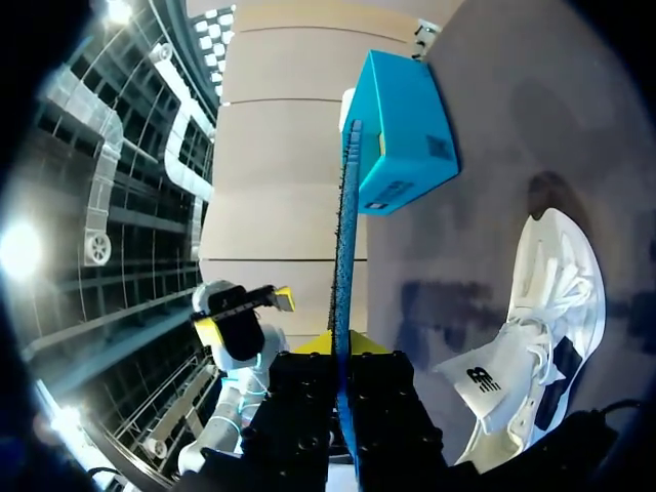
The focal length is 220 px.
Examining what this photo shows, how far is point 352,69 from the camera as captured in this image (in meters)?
1.425

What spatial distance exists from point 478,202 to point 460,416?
36.8cm

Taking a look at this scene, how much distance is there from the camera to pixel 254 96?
4.627 feet

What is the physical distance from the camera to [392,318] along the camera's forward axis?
622 millimetres

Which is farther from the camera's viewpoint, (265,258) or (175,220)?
(175,220)

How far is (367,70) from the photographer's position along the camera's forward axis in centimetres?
36.2

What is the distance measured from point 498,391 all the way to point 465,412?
287 millimetres

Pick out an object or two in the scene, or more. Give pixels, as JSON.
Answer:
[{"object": "shoe", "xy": [538, 328]}, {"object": "insole", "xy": [343, 257]}]

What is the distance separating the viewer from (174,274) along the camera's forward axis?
210.38 inches

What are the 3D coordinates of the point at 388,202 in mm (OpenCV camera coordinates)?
(114, -122, 511)

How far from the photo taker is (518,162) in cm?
18.8

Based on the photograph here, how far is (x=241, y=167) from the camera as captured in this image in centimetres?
158.6

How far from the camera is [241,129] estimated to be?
4.895ft

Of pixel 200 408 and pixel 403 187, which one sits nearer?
pixel 403 187

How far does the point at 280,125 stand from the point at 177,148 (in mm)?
5415

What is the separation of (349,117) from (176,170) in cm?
660.4

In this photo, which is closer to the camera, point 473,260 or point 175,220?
point 473,260

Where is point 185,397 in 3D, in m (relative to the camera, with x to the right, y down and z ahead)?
(-4.874, 4.493, 4.164)
